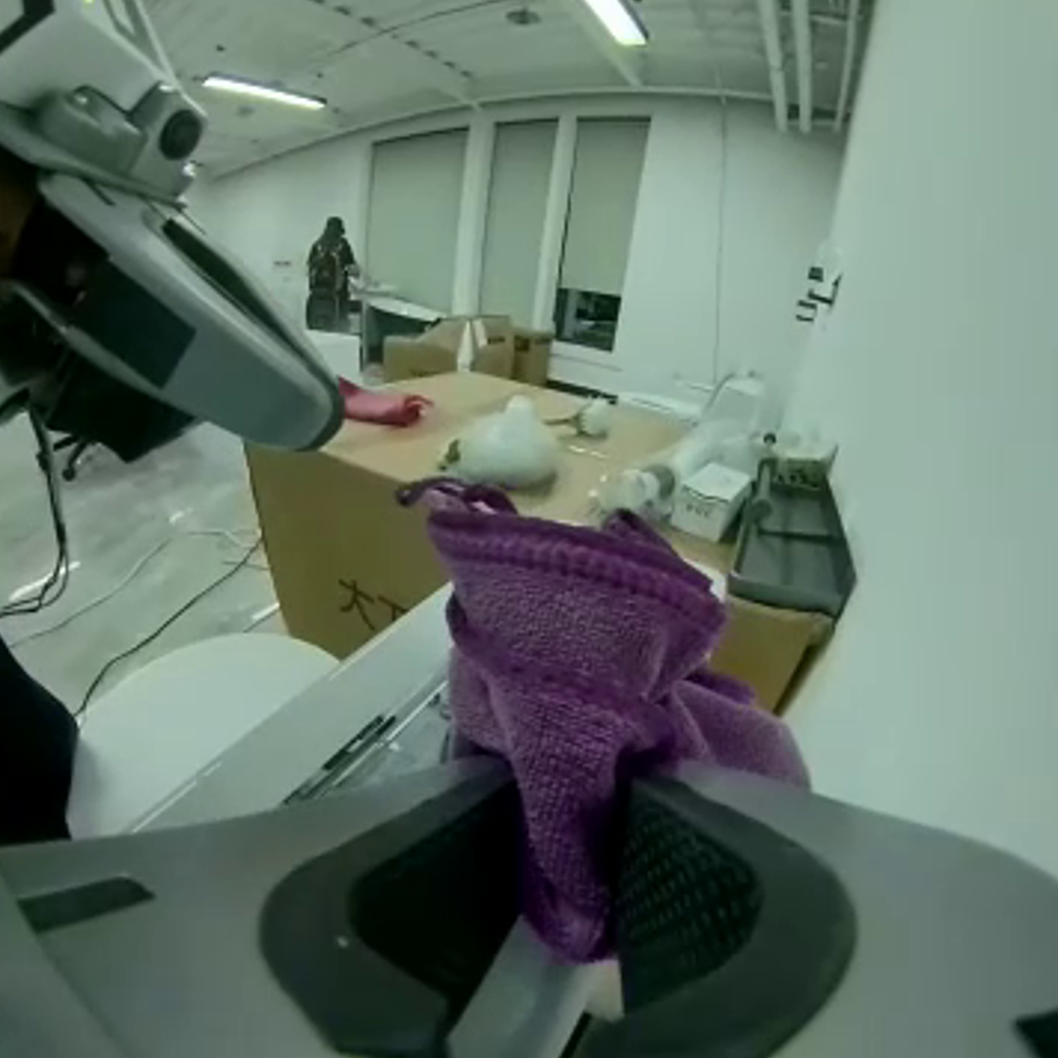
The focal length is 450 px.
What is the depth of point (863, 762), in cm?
20.4
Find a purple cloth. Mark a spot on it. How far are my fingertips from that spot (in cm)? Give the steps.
Where the fingertips would meet: pixel (546, 737), depth ≈ 10.7 cm
Purple cloth: pixel (586, 634), depth ≈ 9.6 cm
Ahead = object depth - fingertip depth = 9.6 - 10.7 = -1.1 cm
Right of the fingertips ≈ 1.0 cm
Down from the fingertips ≈ -3.0 cm
Distance = sqrt(ahead^2 + right^2 + down^2) = sqrt((-1.1)^2 + 1.0^2 + (-3.0)^2) = 3.3 cm
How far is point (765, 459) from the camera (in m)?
0.596
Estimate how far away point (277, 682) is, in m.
0.467
